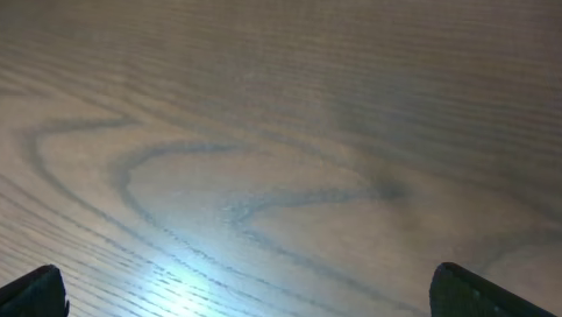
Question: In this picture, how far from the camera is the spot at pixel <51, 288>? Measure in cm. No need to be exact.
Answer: About 9 centimeters.

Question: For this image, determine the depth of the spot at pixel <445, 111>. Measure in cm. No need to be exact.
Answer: 24 centimeters from the camera.

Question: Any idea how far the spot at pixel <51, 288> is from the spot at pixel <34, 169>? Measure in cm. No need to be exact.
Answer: The distance is about 25 centimeters.

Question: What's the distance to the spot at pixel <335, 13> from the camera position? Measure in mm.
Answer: The spot at pixel <335, 13> sits about 259 millimeters away.

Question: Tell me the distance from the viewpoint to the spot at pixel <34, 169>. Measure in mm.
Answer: 288 millimeters.

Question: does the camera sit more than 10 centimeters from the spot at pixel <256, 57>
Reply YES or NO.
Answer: YES

